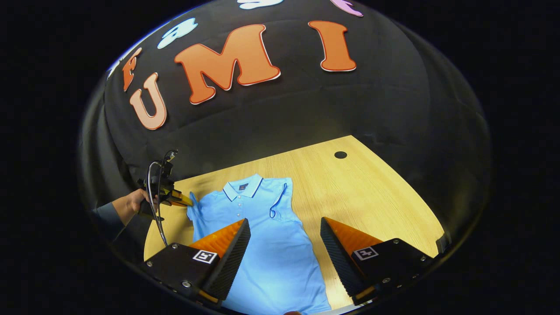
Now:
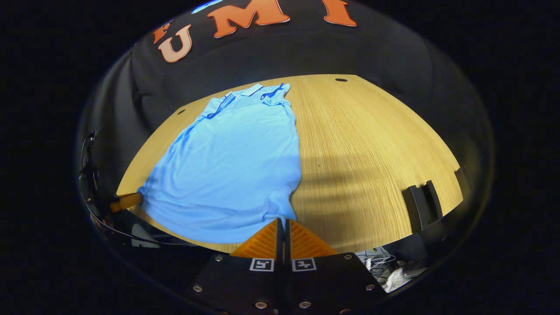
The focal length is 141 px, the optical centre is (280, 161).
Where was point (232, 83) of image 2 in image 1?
[224, 163]
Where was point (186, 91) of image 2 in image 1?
[175, 166]
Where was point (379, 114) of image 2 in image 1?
[384, 216]
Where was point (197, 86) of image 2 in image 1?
[186, 163]
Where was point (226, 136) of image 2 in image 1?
[251, 262]
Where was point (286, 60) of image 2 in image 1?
[280, 134]
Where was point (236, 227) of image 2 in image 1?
out of view
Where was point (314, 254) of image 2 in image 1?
on the gripper
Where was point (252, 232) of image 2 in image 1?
out of view
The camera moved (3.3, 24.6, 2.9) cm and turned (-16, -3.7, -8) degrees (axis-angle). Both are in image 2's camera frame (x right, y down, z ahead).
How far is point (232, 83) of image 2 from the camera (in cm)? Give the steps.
In image 1: (224, 163)
Lens distortion: too large to triangulate
Depth ~ 58.8 cm
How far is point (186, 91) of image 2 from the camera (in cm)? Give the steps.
In image 1: (175, 166)
Lens distortion: too large to triangulate
Depth ~ 57.9 cm
